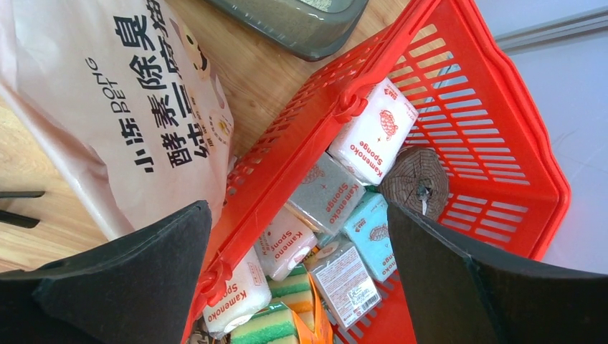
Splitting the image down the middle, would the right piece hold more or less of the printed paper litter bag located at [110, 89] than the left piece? Less
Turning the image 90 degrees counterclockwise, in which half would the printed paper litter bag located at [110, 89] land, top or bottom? Bottom
